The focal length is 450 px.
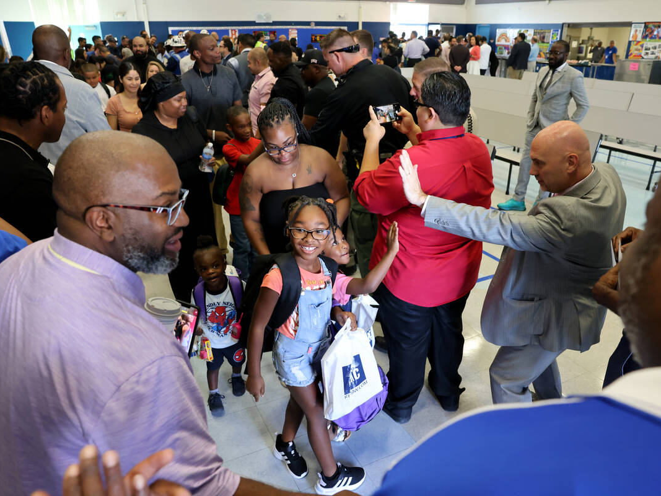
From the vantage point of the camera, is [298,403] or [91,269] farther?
[298,403]

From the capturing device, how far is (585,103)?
544 centimetres

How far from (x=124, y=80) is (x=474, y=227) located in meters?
4.32

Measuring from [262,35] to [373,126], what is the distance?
461 inches

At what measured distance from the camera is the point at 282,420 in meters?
2.82

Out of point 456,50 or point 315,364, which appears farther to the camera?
point 456,50

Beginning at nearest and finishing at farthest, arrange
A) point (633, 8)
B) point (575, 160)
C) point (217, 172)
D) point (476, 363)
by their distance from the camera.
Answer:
point (575, 160) < point (476, 363) < point (217, 172) < point (633, 8)

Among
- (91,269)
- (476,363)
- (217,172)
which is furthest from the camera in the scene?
(217,172)

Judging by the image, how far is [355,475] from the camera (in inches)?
93.6

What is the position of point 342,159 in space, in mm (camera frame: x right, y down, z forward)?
(106, -780, 3936)

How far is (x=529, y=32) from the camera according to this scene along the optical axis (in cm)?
1929

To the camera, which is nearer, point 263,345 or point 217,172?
point 263,345

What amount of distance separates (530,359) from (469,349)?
1177 millimetres

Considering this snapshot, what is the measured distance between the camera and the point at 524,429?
508 millimetres

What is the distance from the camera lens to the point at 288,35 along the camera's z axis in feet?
66.0

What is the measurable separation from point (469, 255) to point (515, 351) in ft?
1.85

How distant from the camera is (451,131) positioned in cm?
224

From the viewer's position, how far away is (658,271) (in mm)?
526

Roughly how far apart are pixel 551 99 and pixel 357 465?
5.04 metres

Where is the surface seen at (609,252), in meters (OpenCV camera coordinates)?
(1.24, 0.02, 1.96)

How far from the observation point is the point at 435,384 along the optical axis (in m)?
2.85

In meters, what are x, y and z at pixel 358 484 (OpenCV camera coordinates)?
(0.15, 1.26, 2.38)

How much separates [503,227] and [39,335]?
5.64 feet
